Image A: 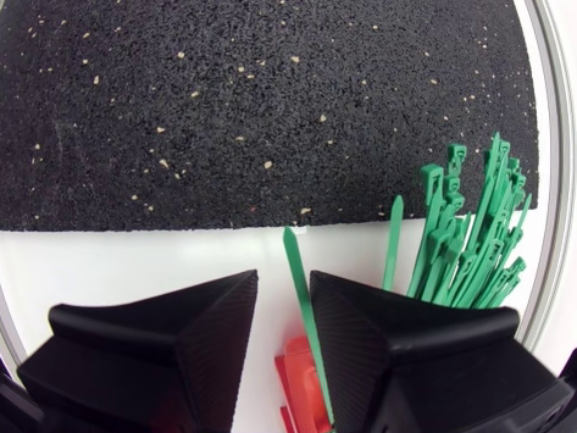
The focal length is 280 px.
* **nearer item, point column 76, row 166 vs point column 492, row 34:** point column 76, row 166
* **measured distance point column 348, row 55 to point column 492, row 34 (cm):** 20.1
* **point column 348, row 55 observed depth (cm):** 16.4
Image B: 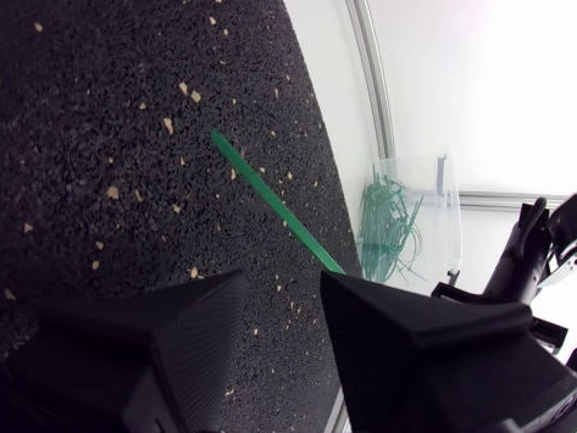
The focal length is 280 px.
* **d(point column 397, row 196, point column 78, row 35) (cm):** 49.0
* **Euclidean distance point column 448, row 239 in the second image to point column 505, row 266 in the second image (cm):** 14.4
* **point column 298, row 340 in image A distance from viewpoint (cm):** 20.5
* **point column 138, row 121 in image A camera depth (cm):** 14.4
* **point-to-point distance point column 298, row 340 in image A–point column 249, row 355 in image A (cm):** 4.2
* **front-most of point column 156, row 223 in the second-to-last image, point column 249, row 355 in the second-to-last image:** point column 156, row 223 in the second-to-last image
